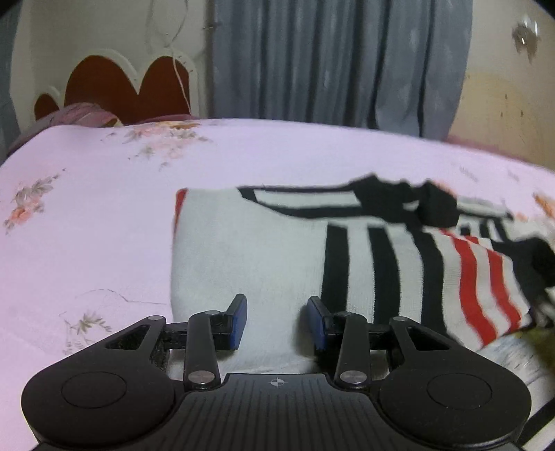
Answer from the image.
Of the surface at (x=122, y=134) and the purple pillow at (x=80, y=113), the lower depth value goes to the surface at (x=122, y=134).
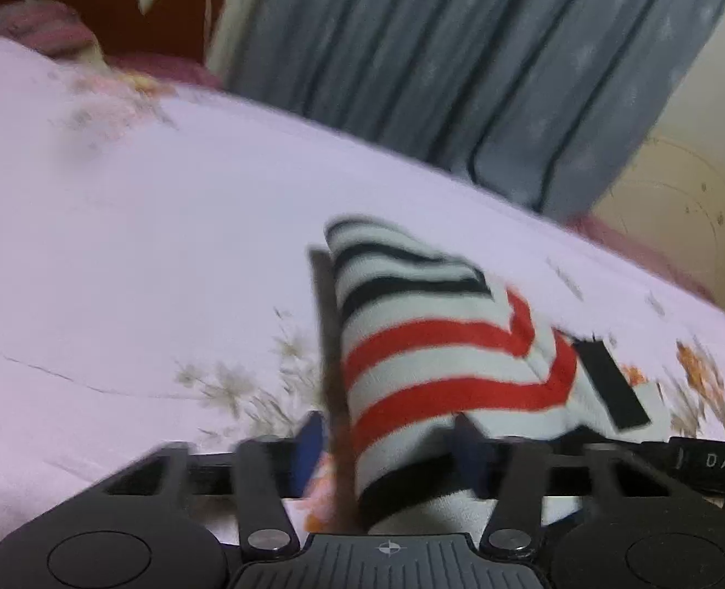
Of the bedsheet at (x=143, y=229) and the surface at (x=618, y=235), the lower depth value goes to the bedsheet at (x=143, y=229).
